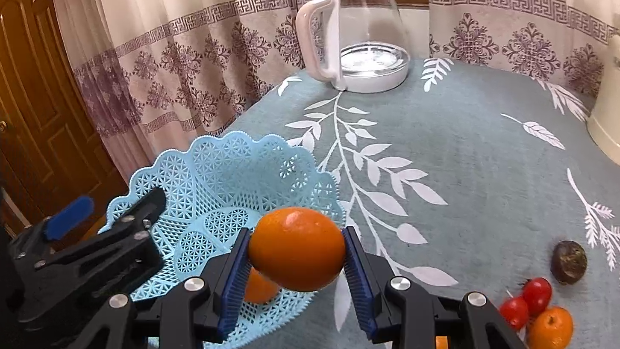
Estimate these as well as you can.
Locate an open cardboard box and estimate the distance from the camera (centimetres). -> This image doesn't seem to have an open cardboard box in it.
